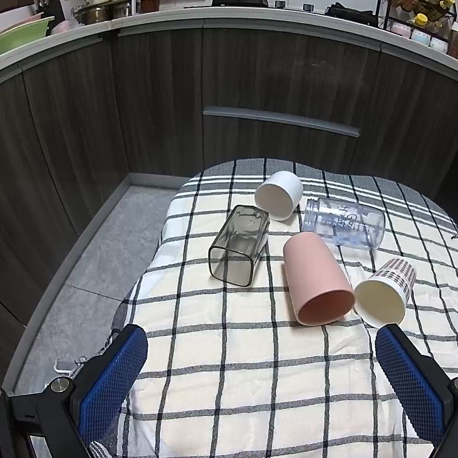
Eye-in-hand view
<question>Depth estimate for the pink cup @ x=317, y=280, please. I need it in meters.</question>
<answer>0.304 m</answer>
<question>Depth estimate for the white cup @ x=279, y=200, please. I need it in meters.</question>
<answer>0.435 m</answer>
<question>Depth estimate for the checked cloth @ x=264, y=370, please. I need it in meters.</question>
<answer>0.292 m</answer>
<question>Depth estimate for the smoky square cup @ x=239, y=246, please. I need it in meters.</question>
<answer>0.331 m</answer>
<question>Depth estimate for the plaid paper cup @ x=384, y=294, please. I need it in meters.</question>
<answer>0.310 m</answer>
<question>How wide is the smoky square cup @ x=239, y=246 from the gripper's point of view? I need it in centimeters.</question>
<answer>5.8 cm</answer>
